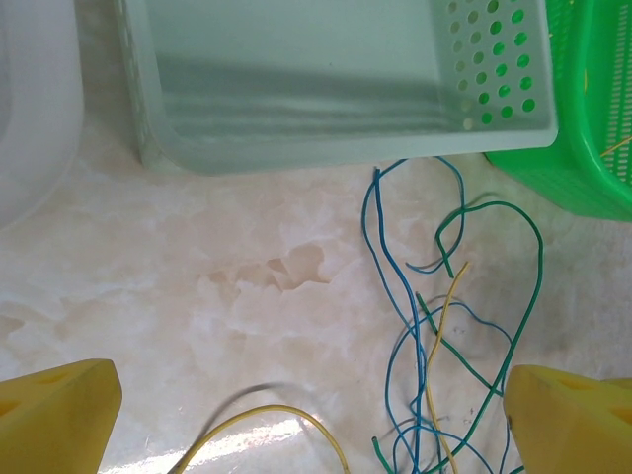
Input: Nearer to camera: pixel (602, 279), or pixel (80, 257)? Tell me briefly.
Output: Weighing pixel (602, 279) against pixel (80, 257) for camera distance, the nearer is pixel (80, 257).
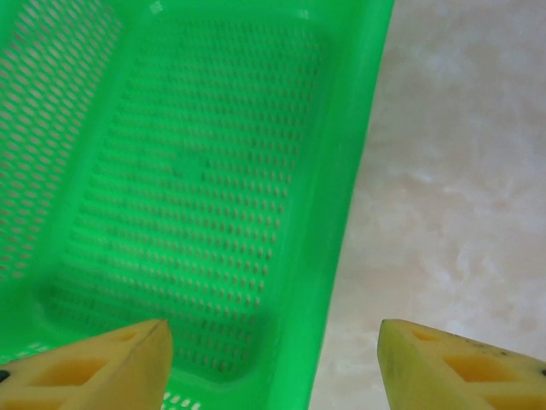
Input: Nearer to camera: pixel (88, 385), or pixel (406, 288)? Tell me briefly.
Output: Weighing pixel (88, 385) against pixel (406, 288) for camera distance, the nearer is pixel (88, 385).
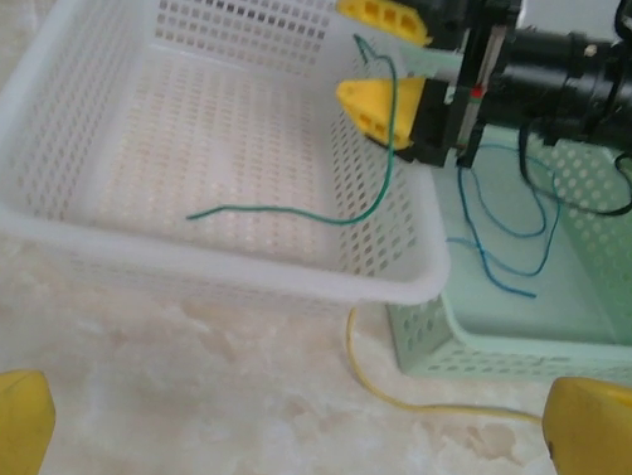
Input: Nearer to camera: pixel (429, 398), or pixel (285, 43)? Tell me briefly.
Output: Weighing pixel (429, 398) against pixel (285, 43) for camera distance, the nearer is pixel (429, 398).
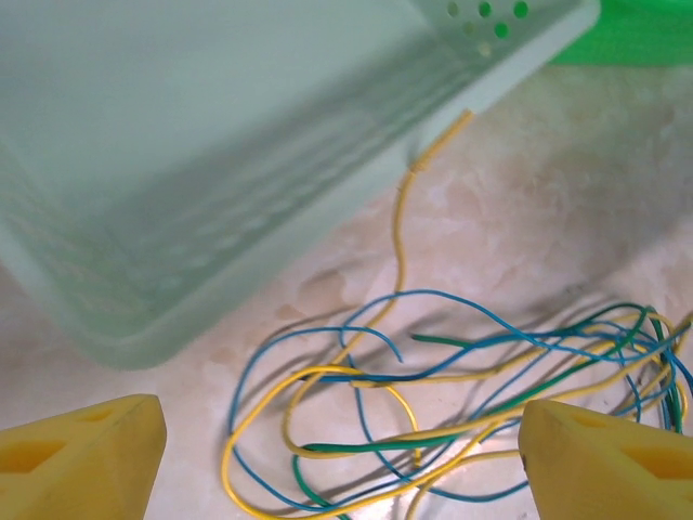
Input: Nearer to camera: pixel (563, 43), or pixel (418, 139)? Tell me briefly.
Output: Weighing pixel (563, 43) against pixel (418, 139) for camera distance, the nearer is pixel (418, 139).
